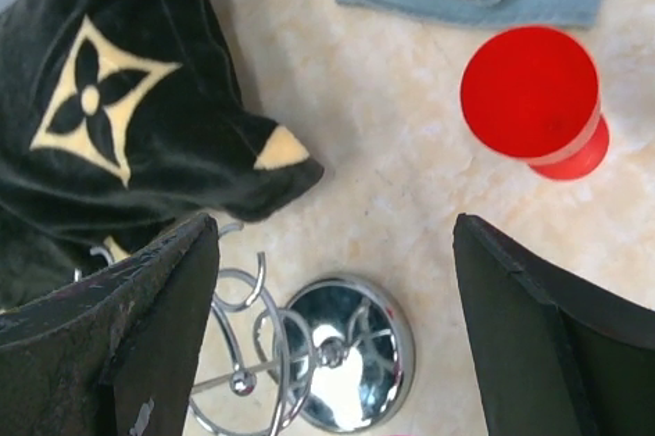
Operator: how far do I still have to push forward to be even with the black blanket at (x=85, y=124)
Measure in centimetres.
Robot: 24.4 centimetres
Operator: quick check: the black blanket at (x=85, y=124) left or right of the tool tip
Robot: left
